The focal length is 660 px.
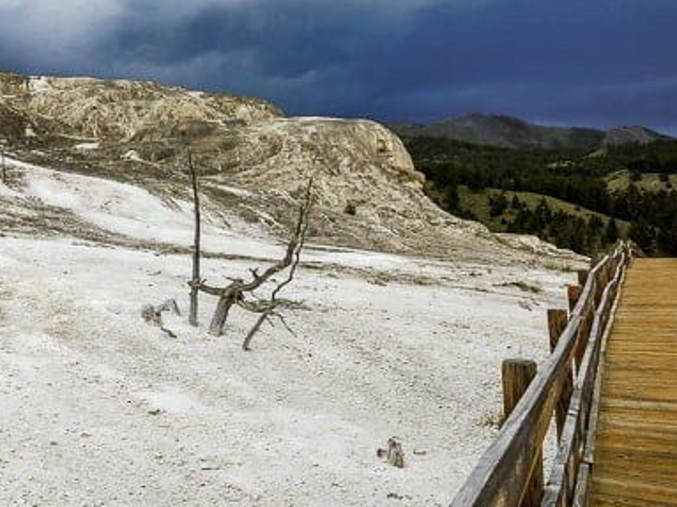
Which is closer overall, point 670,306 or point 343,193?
point 670,306

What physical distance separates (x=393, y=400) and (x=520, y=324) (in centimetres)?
909

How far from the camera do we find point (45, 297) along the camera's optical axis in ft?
56.1

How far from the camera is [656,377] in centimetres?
898

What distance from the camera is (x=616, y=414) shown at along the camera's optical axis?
7383mm

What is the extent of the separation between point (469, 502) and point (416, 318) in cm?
1890

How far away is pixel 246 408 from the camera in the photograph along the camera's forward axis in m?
12.9

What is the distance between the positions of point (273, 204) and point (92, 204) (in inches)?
611

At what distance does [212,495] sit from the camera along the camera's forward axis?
9.50m

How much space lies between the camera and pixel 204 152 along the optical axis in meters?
62.8

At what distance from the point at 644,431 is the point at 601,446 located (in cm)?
64

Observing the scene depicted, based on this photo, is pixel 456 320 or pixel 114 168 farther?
pixel 114 168

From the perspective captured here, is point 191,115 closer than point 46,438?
No

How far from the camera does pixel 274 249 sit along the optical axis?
3799 centimetres

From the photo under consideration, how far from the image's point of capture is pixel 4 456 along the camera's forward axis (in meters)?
9.67

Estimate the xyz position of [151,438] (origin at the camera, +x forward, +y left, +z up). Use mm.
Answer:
(11001, 3185, -3142)

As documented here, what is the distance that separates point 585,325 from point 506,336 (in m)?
12.0

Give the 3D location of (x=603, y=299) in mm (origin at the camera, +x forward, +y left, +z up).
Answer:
(11275, -4067, -679)

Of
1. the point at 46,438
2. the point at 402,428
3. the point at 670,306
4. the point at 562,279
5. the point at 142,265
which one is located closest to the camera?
the point at 46,438

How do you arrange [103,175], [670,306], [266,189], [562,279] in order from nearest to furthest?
[670,306] → [562,279] → [103,175] → [266,189]

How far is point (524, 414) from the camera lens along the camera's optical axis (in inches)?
137

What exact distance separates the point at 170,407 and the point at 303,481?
3.44 meters

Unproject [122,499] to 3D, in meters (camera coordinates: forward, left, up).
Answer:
(9.08, 3.02, -3.43)
